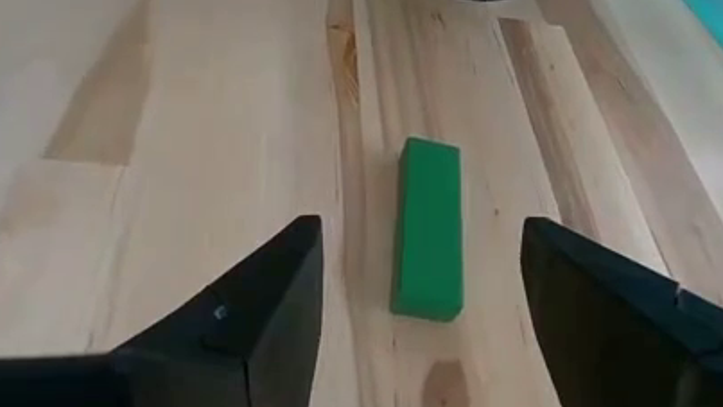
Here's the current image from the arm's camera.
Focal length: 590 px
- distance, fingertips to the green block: 0.113 m
